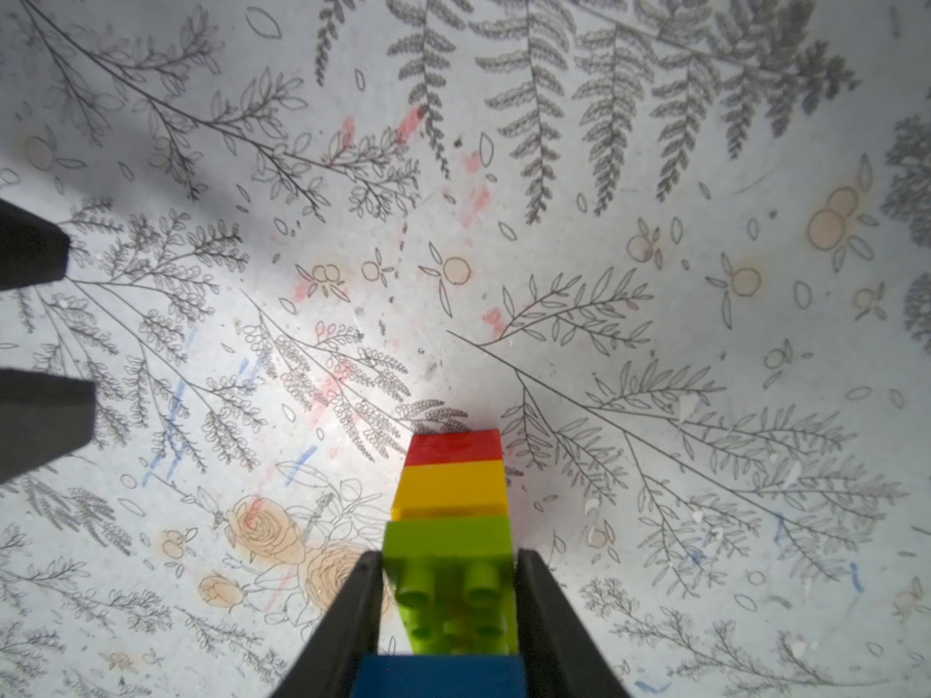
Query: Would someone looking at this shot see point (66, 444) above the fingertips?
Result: yes
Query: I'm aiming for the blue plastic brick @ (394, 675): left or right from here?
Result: left
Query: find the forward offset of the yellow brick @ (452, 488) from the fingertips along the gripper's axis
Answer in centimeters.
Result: approximately 2.0 cm
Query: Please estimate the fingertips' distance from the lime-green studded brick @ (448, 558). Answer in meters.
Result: approximately 0.006 m
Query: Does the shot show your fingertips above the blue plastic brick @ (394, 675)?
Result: yes
